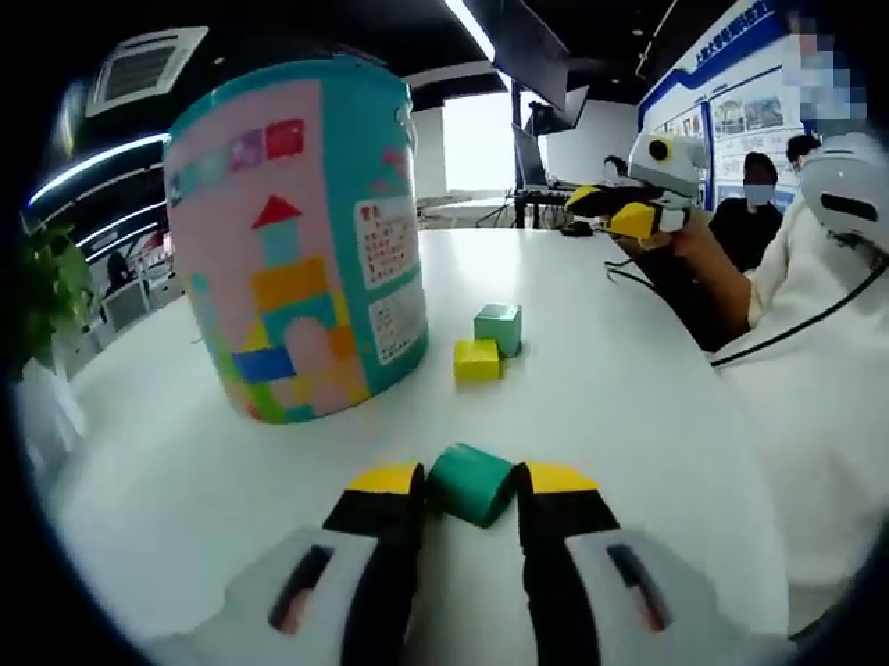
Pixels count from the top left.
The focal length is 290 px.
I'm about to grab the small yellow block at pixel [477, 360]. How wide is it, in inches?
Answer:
Close to 1.1 inches.
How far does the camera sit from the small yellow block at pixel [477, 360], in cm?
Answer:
Roughly 18.4 centimeters.
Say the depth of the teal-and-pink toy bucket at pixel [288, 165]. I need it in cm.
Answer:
The camera is 10.0 centimeters from the teal-and-pink toy bucket at pixel [288, 165].
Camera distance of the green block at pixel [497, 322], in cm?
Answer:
20.2 centimeters, roughly.
